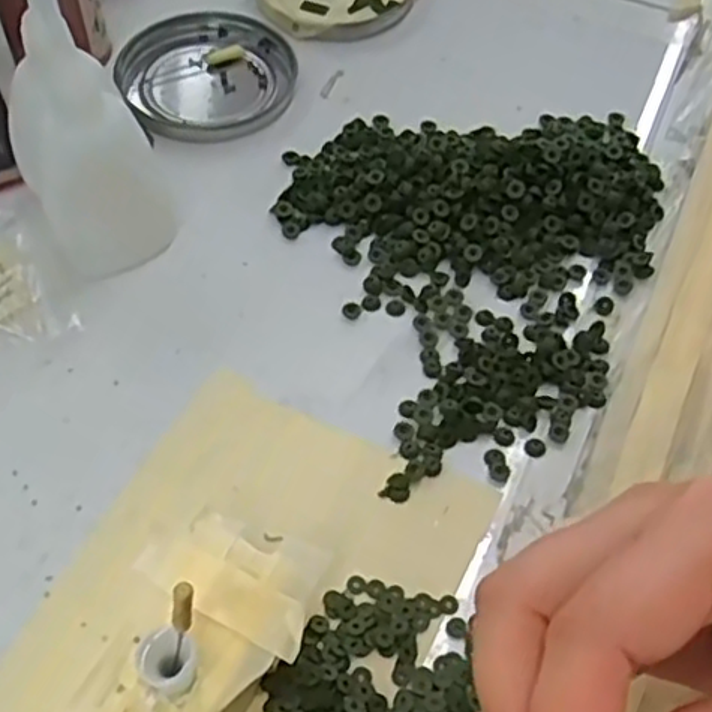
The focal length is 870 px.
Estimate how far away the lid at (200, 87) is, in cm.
39.7
